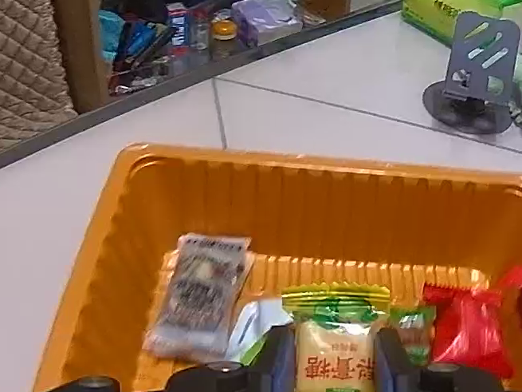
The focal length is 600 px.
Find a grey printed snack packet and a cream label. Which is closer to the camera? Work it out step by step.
Grey printed snack packet: pixel (201, 306), depth ~ 32.4 cm
Cream label: pixel (334, 366), depth ~ 14.8 cm
Compare the depths: 14.8 < 32.4
Answer: cream label
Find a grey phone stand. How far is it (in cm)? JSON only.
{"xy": [476, 70], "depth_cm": 49.9}
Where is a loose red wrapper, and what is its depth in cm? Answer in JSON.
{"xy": [468, 330], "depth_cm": 32.4}
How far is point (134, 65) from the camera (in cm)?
99.8
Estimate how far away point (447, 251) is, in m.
0.39
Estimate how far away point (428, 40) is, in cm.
65.0
